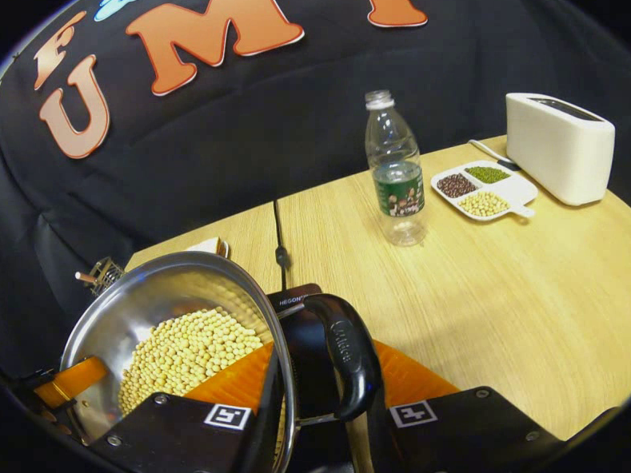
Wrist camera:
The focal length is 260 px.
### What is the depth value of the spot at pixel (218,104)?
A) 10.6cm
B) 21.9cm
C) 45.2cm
C) 45.2cm

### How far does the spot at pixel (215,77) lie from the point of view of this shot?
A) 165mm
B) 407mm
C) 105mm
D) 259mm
B) 407mm

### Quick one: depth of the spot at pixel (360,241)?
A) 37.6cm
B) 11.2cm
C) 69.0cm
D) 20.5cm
A) 37.6cm

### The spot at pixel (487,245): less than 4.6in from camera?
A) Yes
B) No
B) No

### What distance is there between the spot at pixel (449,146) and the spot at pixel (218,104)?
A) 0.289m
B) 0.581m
B) 0.581m

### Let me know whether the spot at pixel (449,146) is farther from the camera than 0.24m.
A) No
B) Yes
B) Yes

